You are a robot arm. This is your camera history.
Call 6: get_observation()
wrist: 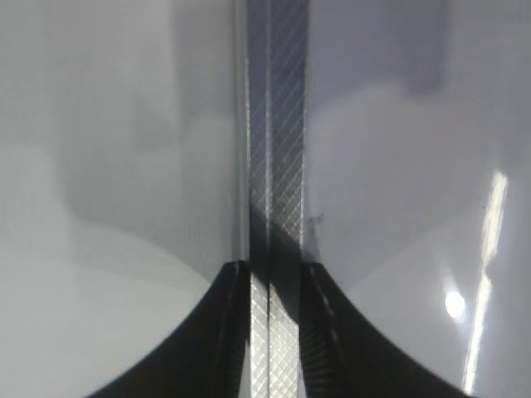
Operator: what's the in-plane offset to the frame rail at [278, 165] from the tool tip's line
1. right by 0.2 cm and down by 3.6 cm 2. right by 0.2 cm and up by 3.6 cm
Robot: 2.
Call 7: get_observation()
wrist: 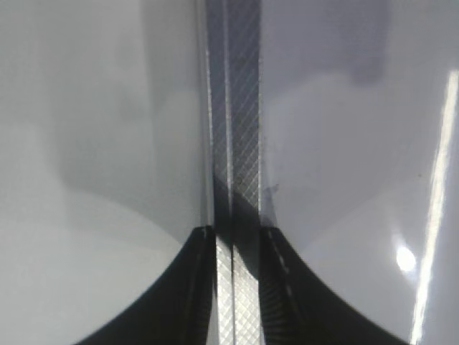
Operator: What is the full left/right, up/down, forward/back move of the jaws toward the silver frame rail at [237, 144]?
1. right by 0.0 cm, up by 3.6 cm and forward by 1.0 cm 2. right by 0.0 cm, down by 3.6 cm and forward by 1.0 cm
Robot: 1.
